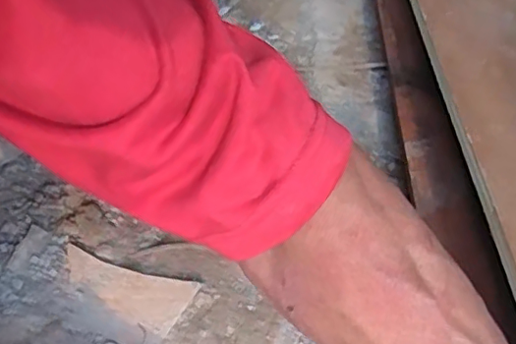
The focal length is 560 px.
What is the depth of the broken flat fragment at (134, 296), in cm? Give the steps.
Edge pixels: (66, 249), (200, 289)
True size ~ 14.0 cm
Apparent size = sqrt((200 - 66)**2 + (289 - 249)**2) = 140 px
Distance = focal length * true size / apparent size = 560 * 14.0 / 140 = 56.0 cm
